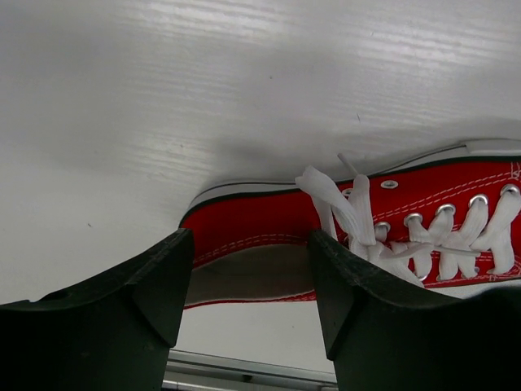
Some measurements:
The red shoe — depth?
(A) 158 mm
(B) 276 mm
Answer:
(A) 158 mm
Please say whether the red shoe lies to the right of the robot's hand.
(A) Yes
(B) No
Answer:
(A) Yes
